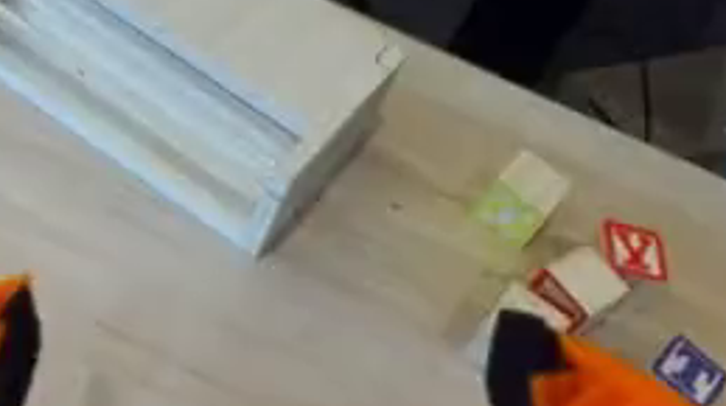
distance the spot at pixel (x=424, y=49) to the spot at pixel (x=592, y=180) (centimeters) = 12
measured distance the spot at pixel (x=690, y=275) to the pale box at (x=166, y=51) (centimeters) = 29
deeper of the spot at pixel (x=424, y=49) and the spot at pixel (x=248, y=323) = spot at pixel (x=424, y=49)
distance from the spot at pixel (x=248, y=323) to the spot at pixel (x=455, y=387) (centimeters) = 9
